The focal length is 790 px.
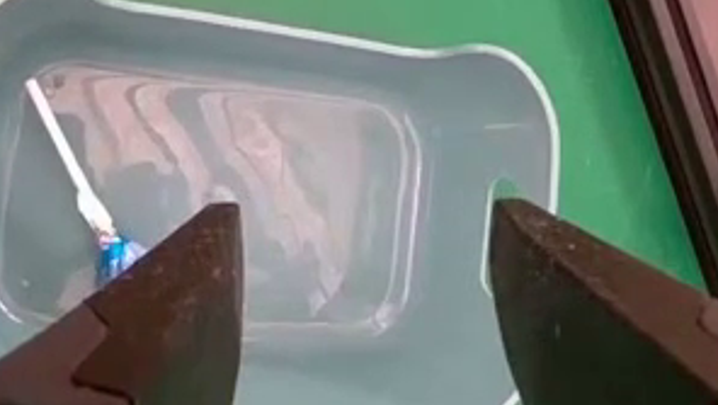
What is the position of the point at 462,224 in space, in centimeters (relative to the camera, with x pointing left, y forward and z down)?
(-3.1, 24.9, 0.6)

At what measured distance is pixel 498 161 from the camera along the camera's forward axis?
0.23 m

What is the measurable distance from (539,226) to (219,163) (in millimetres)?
150

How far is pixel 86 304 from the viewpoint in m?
0.07

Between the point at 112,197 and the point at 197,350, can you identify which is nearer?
the point at 197,350

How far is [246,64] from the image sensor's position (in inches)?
9.14

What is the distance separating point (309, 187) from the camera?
0.822 ft

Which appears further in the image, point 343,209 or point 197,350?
point 343,209

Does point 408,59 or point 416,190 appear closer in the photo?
point 408,59

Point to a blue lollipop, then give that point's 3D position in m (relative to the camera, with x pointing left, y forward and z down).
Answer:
(88, 202), at (0.076, 0.218, 0.000)

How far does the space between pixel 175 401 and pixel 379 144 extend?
0.621ft

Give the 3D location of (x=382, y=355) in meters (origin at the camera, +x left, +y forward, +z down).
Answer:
(-0.006, 0.252, 0.046)

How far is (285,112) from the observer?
24.5 cm

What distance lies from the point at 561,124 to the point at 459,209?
6.7 centimetres

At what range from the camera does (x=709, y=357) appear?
7.1cm

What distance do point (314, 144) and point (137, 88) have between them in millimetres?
58

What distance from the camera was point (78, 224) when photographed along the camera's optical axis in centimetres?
22.0

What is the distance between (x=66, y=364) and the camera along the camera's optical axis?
2.49 inches
